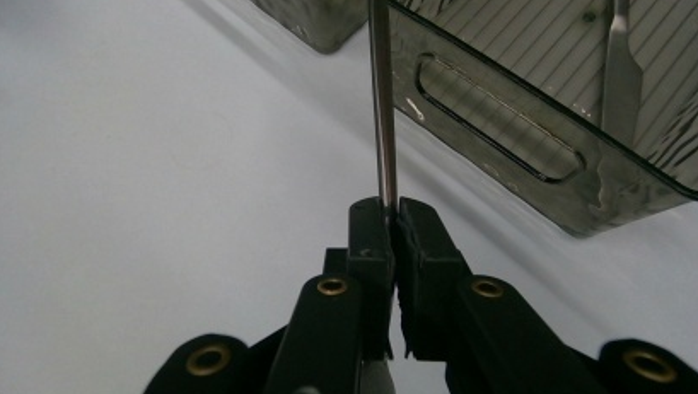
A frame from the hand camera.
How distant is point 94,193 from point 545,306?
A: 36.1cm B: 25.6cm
B
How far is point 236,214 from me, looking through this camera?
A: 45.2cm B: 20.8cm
B
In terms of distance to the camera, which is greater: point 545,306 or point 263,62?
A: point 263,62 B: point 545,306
A
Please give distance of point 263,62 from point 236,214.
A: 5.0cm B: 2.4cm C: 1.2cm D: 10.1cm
D
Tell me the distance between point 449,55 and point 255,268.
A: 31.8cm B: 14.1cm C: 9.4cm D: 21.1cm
B
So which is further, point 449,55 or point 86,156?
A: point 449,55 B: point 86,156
B
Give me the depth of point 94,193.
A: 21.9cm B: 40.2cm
A
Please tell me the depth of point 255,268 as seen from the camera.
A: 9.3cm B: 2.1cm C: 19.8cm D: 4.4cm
C
